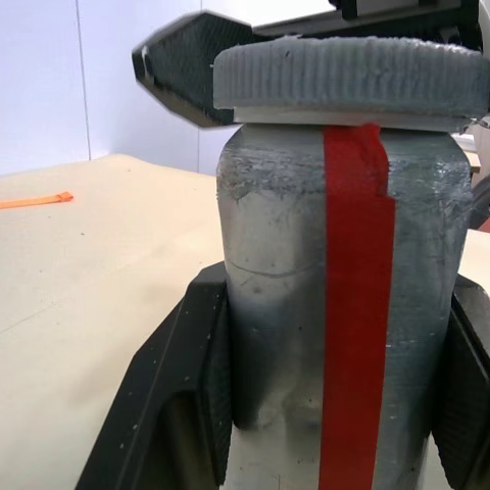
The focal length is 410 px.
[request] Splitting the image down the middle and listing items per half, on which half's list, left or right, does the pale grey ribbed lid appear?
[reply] right
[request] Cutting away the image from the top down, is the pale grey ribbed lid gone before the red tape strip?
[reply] yes
